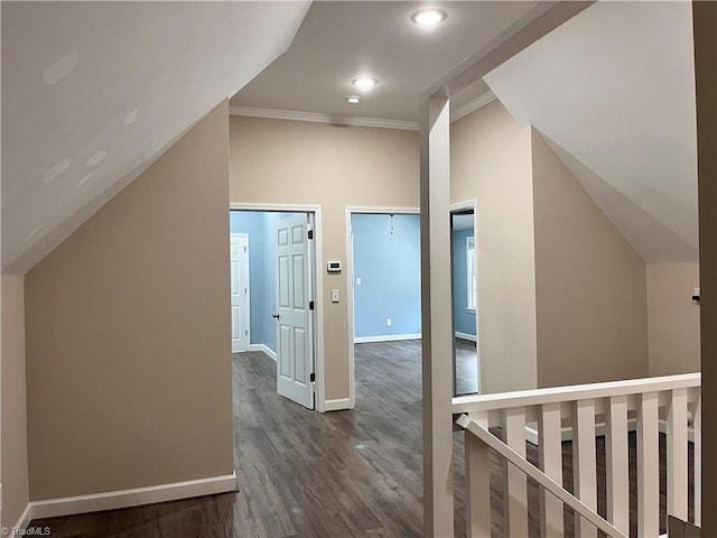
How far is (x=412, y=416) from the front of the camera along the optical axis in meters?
4.89

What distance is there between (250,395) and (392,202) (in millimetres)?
2683

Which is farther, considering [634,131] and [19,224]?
[634,131]

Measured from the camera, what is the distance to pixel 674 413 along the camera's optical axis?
7.06 feet

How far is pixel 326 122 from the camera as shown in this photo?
16.5 ft

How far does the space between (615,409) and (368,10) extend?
240 centimetres

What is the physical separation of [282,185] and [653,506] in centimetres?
384

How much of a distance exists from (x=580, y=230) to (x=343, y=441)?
103 inches

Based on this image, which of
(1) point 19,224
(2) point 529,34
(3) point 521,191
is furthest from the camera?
(3) point 521,191

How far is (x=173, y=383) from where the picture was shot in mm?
3170

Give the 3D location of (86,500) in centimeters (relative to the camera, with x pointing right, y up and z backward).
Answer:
(-160, -137, -299)

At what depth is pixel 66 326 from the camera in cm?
297

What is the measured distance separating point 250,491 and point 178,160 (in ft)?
7.09

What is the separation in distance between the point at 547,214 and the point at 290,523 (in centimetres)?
292

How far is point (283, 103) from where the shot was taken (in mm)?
4613

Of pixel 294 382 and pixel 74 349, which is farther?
pixel 294 382

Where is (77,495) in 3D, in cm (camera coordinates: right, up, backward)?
(-165, -134, -298)

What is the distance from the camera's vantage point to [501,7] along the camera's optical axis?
9.31 ft

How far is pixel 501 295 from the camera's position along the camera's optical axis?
4.44 metres

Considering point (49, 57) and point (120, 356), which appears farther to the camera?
point (120, 356)

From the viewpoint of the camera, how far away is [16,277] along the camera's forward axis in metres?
2.72

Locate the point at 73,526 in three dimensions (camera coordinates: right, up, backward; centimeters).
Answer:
(-160, -144, -284)

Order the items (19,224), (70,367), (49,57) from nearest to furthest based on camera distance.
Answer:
(49,57) → (19,224) → (70,367)
